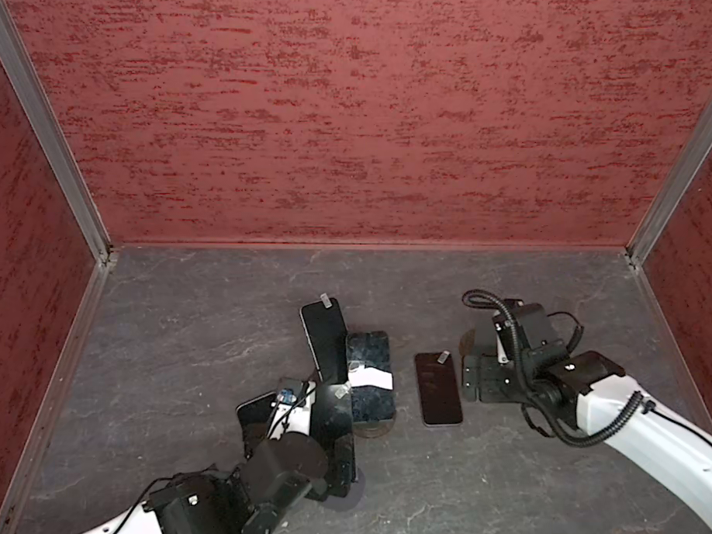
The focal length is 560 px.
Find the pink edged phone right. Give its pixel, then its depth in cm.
(438, 378), 102.2 cm
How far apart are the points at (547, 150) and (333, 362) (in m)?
0.573
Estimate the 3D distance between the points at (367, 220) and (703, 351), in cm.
70.1
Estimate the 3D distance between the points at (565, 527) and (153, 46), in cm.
101.0
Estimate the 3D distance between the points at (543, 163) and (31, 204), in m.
0.955
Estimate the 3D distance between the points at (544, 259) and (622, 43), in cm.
45.4
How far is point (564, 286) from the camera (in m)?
1.176
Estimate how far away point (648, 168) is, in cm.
110.9
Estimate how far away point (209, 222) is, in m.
1.219
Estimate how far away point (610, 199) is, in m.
1.172
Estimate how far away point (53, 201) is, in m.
1.081
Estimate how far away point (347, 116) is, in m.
1.008
